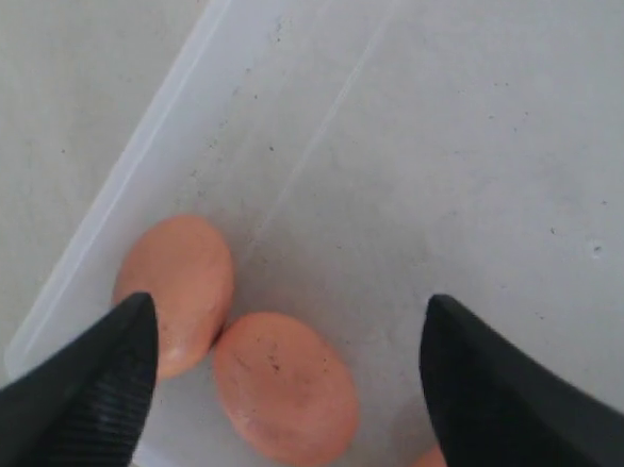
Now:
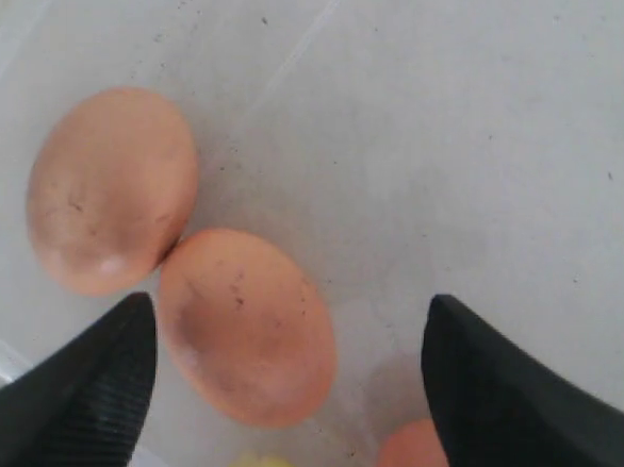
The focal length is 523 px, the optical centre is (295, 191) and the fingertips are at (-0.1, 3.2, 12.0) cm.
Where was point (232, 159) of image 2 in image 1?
[258, 255]
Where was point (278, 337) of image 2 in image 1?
[308, 392]
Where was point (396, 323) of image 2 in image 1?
[407, 370]
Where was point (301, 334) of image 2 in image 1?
[327, 387]
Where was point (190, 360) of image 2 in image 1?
[243, 417]
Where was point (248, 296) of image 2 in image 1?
[282, 362]
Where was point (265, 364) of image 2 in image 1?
[301, 414]
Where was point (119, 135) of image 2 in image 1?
[175, 252]
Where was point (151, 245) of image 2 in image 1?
[206, 332]
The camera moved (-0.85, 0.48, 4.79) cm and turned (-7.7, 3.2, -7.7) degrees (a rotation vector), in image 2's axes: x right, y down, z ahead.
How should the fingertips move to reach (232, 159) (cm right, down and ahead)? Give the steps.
In image 1: (258, 255)
Lens distortion: small
Corrected for the turn = (258, 255) rotated by (7.7, -3.2, 7.7) degrees = (225, 177)
Disparity in y = 177 - 159 = 18 px
Pixels from centre = 177 - 191 = -14 px
Depth = (focal length · move down - pixels from centre · move ahead) / disparity = (523 · 0.48 - (-14) · 4.79) / 18 = (251.04 - (-67.06)) / 18 = 318.1 / 18 = 17.7 cm
Right of the camera = (x - centre x) · depth / focal length = (232 - 295) · 17.7 / 523 = -2.1 cm
Down from the camera = (y - centre y) · depth / focal length = (159 - 191) · 17.7 / 523 = -1.1 cm
Offset = (right, down, depth) - fingertips = (-2.1, -1.1, 17.7) - (-0.1, 3.2, 12.0) = (-2.0, -4.3, 5.7) cm
Between the fingers? no
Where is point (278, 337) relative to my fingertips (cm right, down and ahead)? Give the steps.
In image 1: (308, 392)
Lens distortion: small
Corrected for the turn = (308, 392) rotated by (7.7, -3.2, 7.7) degrees = (257, 313)
Disparity in y = 313 - 337 = -24 px
Pixels from centre = 313 - 191 = 122 px
Depth = (focal length · move down - pixels from centre · move ahead) / disparity = (523 · 0.48 - 122 · 4.79) / (-24) = (251.04 - 584.38) / (-24) = -333.34 / (-24) = 13.9 cm
Right of the camera = (x - centre x) · depth / focal length = (278 - 295) · 13.9 / 523 = -0.5 cm
Down from the camera = (y - centre y) · depth / focal length = (337 - 191) · 13.9 / 523 = 3.9 cm
Offset = (right, down, depth) - fingertips = (-0.5, 3.9, 13.9) - (-0.1, 3.2, 12.0) = (-0.4, 0.7, 1.9) cm
Between the fingers? no
